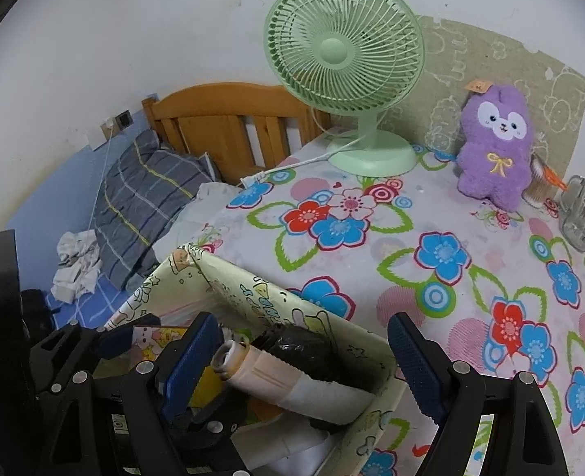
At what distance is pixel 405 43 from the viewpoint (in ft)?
0.675

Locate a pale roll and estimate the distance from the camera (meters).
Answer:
[287,382], 0.112 meters

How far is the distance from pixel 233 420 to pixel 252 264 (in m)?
0.216

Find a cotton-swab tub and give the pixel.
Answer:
(538, 192)

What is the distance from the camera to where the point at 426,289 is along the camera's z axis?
0.240 meters

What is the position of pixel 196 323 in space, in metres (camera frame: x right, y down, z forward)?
(-0.042, 0.036, 0.098)

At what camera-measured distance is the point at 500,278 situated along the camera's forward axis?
0.740 feet

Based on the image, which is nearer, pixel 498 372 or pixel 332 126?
pixel 498 372

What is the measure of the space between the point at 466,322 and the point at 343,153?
0.335 m

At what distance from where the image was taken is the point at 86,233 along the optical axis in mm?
845

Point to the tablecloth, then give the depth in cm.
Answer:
(467, 221), 29.7 cm

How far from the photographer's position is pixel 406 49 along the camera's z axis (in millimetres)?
212

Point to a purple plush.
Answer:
(496, 148)

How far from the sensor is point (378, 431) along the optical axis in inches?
3.51

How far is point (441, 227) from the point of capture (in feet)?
0.978

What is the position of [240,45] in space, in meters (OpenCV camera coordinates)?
(-0.145, -0.524, 0.525)

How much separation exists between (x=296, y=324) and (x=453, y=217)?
0.931 feet

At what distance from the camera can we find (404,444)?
5.51 inches

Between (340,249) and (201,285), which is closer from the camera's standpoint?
(201,285)

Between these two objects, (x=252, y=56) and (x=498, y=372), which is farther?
(x=252, y=56)

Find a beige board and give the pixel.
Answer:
[508, 62]

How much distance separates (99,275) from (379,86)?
3.398 feet
